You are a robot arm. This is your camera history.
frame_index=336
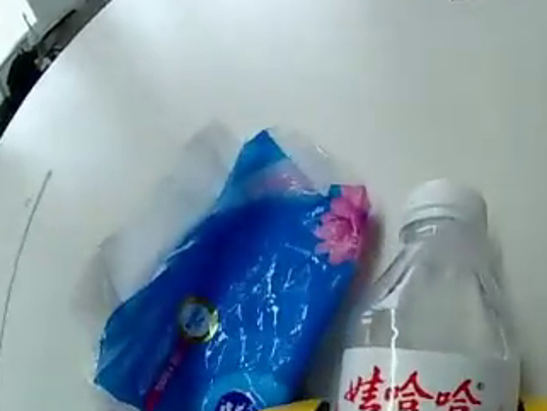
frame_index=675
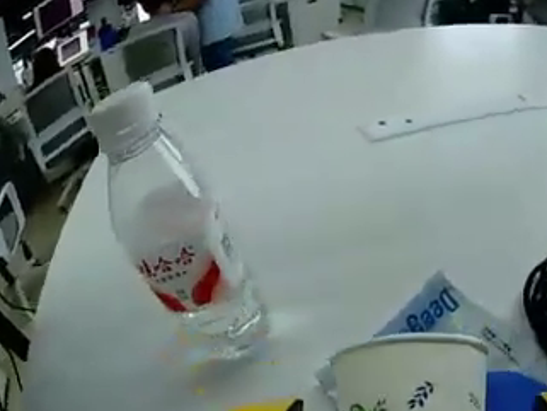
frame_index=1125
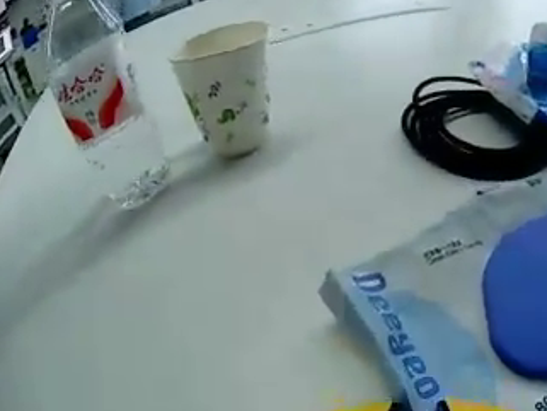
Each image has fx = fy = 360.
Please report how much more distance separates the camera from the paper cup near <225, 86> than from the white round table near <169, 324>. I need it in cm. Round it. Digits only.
4

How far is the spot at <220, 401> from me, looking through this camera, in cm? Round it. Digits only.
14

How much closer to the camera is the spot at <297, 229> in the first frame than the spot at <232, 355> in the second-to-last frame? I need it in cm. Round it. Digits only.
8

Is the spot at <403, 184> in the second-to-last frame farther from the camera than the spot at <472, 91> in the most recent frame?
Yes

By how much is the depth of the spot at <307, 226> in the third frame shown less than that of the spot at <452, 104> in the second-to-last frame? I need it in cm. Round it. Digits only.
25

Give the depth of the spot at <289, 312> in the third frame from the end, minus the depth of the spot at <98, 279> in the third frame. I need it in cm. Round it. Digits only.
-8

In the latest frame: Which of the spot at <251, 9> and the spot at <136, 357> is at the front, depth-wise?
spot at <136, 357>

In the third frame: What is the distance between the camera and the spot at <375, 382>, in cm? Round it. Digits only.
13

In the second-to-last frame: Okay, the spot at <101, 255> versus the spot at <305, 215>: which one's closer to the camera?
spot at <305, 215>

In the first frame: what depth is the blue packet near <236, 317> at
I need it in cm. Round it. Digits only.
14

